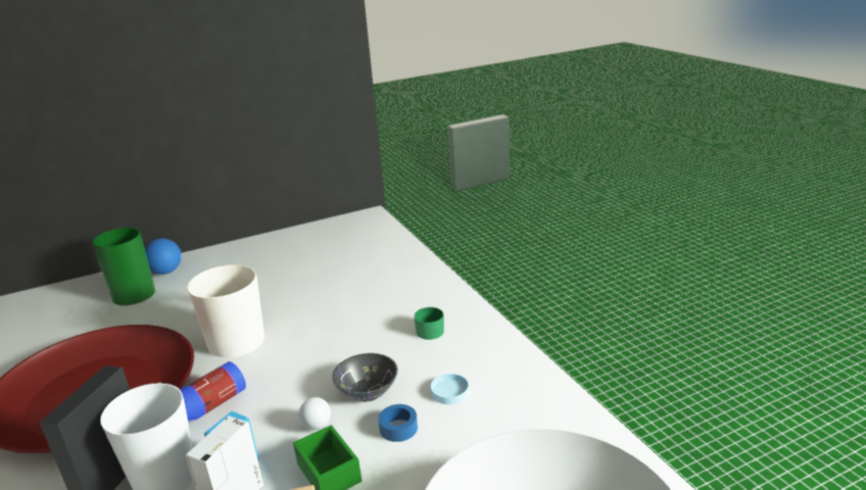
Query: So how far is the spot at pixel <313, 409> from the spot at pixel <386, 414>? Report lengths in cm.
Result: 9.0 cm
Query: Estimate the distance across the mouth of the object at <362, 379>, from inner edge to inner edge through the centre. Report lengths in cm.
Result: 8.2 cm
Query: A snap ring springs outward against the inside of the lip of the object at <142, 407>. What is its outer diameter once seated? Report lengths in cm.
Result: 8.3 cm
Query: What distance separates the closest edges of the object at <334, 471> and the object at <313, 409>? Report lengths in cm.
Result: 2.8 cm
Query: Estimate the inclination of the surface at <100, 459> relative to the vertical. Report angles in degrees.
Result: 0 degrees
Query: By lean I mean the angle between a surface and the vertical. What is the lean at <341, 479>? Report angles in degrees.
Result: 0 degrees
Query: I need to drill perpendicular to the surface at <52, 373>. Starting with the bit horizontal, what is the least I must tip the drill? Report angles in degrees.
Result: 73 degrees
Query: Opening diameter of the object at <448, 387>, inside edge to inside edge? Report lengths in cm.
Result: 4.8 cm
